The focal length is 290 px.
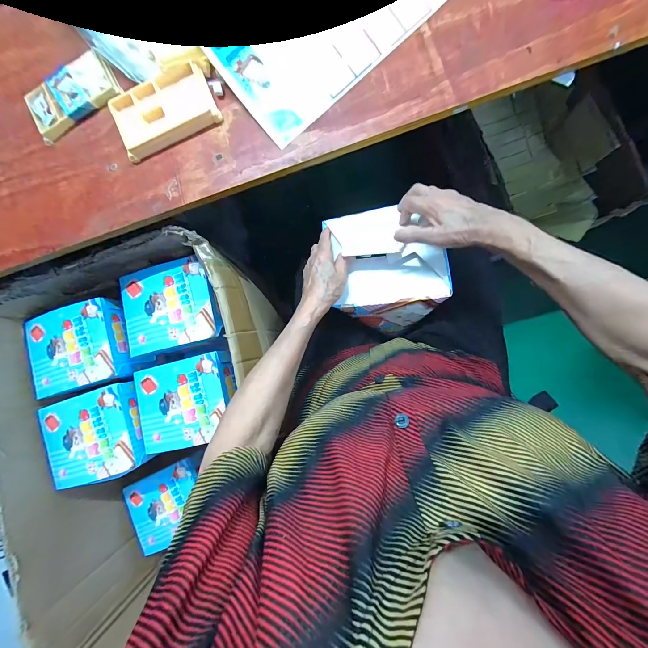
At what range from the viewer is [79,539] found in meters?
0.522

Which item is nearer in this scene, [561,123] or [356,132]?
[356,132]

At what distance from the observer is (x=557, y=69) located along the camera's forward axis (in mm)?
343

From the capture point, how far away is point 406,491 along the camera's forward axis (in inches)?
8.19

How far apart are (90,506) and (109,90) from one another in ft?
2.299

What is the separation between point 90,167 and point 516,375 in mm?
911

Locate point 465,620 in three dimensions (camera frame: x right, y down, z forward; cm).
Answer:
(6.8, 14.2, 13.9)

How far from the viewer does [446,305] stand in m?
0.503

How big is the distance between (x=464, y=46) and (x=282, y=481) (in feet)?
1.740

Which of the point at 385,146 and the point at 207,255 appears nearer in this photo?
the point at 385,146

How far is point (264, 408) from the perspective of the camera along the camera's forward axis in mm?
321

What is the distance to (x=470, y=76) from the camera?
35.6 cm

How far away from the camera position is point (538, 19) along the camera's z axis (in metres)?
0.349

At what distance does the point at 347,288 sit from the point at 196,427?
33.4cm

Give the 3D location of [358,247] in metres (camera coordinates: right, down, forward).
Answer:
(0.052, -0.117, 0.444)

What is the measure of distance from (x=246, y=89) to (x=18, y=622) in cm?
82.7

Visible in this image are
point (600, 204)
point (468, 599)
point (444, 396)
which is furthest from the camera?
point (600, 204)

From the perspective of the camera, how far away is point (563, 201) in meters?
0.881

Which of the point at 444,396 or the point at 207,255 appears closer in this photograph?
the point at 444,396

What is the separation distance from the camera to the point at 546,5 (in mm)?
348

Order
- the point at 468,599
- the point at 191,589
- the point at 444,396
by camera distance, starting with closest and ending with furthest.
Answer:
1. the point at 468,599
2. the point at 191,589
3. the point at 444,396

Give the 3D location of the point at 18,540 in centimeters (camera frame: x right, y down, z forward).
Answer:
(-47.0, 33.4, 44.8)

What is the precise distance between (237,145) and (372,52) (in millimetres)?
209
